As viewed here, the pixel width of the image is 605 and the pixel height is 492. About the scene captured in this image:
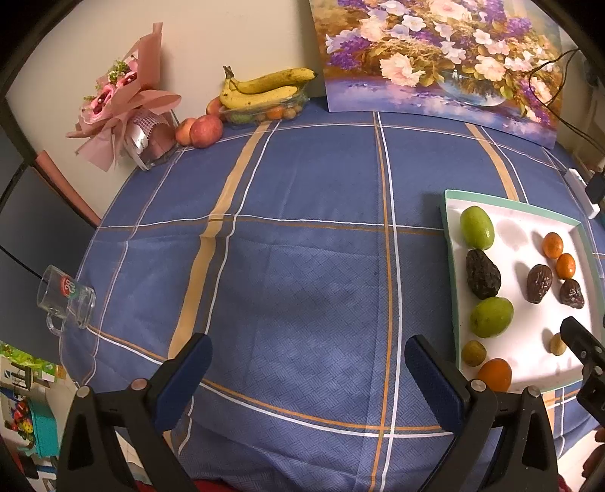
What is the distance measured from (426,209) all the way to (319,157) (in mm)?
174

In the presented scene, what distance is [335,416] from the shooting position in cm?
17.0

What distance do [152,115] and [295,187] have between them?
357 millimetres

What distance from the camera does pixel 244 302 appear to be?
0.780 ft

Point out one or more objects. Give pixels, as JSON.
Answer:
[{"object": "pink bouquet", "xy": [121, 102]}, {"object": "flower painting", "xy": [442, 57]}, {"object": "glass mug", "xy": [66, 299]}, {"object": "tray", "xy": [452, 242]}]

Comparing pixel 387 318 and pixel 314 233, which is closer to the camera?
pixel 387 318

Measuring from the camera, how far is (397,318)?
7.94 inches

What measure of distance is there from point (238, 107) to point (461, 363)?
53.9cm

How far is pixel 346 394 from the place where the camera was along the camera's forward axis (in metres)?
0.178

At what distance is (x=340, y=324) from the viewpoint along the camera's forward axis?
0.210 m

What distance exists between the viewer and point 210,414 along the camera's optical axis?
0.608 ft

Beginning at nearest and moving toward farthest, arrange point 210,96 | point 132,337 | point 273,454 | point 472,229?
1. point 273,454
2. point 472,229
3. point 132,337
4. point 210,96

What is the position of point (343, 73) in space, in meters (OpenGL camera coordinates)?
(0.072, 0.363, -0.321)

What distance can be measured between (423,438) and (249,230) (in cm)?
29.7

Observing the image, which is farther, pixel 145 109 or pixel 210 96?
pixel 210 96

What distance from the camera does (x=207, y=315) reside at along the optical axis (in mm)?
239

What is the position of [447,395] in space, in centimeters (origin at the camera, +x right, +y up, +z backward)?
(5.1, -4.6, -6.2)

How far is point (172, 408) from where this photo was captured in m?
0.059
